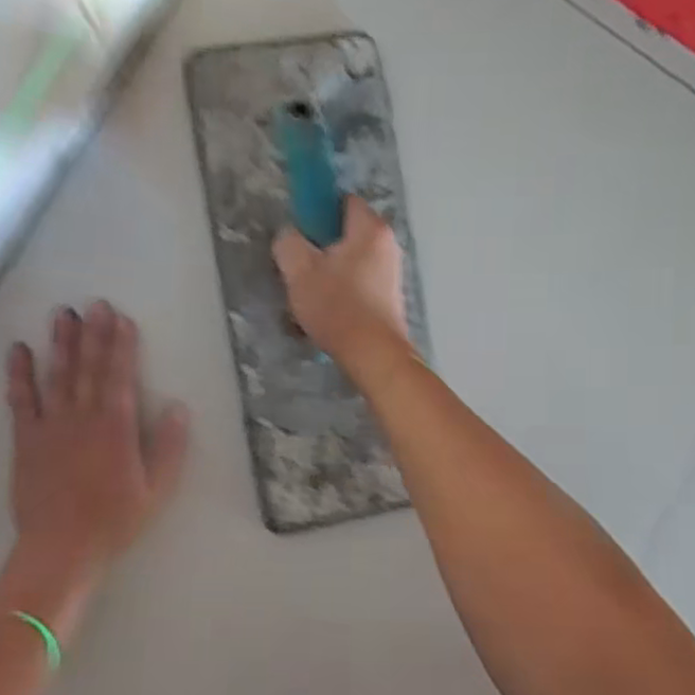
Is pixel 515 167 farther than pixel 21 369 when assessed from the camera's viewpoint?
Yes

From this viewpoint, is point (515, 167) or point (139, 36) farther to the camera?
point (515, 167)

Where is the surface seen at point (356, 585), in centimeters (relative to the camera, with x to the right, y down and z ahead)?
(0.7, 18.1, 54.2)

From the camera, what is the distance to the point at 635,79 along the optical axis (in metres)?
0.559

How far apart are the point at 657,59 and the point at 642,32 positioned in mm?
24

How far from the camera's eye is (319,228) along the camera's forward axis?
447mm

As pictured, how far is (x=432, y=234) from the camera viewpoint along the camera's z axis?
585mm

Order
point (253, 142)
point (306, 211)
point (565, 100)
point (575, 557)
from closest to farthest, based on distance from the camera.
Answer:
point (575, 557) → point (306, 211) → point (253, 142) → point (565, 100)

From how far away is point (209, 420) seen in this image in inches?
21.35

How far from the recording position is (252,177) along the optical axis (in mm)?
503

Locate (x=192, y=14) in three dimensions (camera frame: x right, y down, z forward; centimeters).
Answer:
(-11.1, -23.9, 50.9)

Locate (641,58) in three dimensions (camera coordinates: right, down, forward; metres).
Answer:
(0.231, -0.227, 0.558)

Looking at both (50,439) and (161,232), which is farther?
(161,232)

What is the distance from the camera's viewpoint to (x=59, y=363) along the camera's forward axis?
18.95 inches

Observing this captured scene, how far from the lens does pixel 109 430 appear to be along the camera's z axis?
18.78 inches

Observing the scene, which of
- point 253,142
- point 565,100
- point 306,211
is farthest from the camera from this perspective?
point 565,100

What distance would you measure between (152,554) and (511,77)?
455 millimetres

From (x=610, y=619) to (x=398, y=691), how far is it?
276mm

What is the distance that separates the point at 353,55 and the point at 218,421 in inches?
11.33

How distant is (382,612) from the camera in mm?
536

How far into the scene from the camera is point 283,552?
54.5cm

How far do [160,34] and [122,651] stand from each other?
0.437 meters

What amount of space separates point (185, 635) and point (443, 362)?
28.9cm
